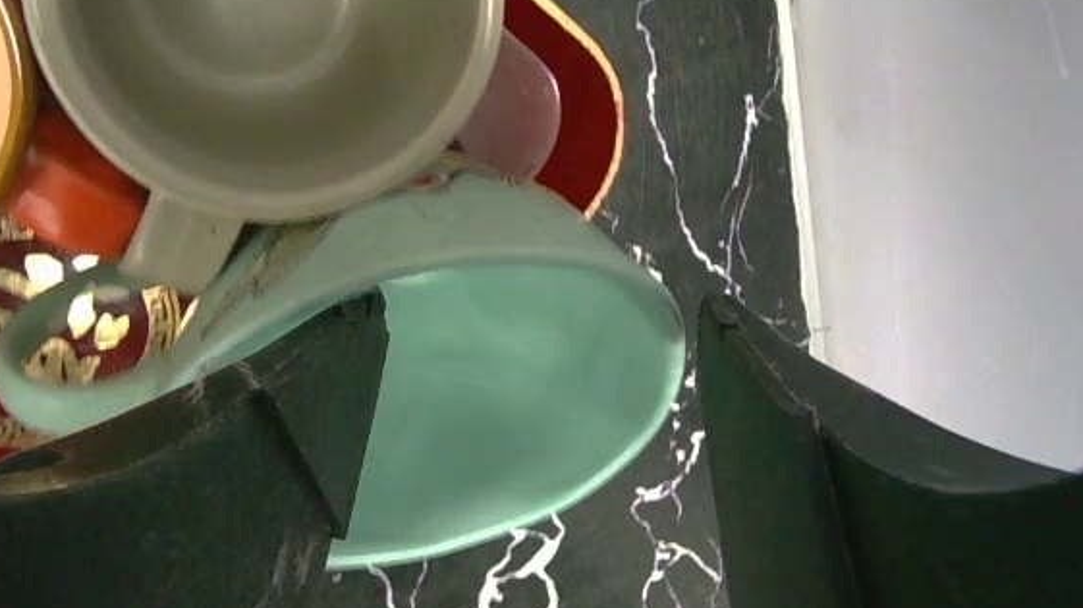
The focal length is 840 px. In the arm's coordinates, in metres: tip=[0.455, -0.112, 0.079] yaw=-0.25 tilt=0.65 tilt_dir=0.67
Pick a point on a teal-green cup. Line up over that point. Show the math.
Teal-green cup: pixel (533, 361)
Spot straight below the gripper: (431, 197)
Gap right in the picture: about 0.008 m
Gap up in the picture: about -0.023 m
Picture right, in the arm's axes = (cos(yaw), sin(yaw)) = (cos(-0.25), sin(-0.25)) = (0.969, -0.247)
Picture up, in the arm's axes = (-sin(yaw), cos(yaw)) = (0.247, 0.969)
Move = gap right * picture right + gap up * picture up = 0.008 * (0.969, -0.247) + (-0.023) * (0.247, 0.969) = (0.002, -0.024) m
Target = tip + move = (0.455, -0.112) + (0.002, -0.024) = (0.457, -0.136) m
Distance to move = sqrt(0.002^2 + (-0.024)^2) = 0.024 m
Lined up before moving (within 0.02 m)? 0.024 >= 0.02, so no
